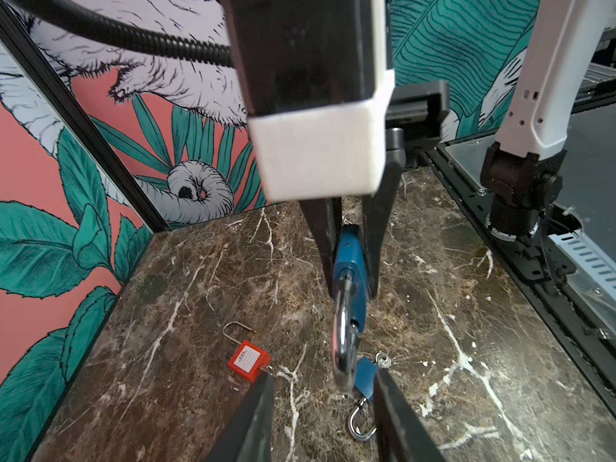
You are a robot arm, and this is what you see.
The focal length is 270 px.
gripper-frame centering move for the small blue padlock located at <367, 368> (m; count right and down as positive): (0.062, 0.208)
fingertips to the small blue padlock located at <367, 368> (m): 0.274
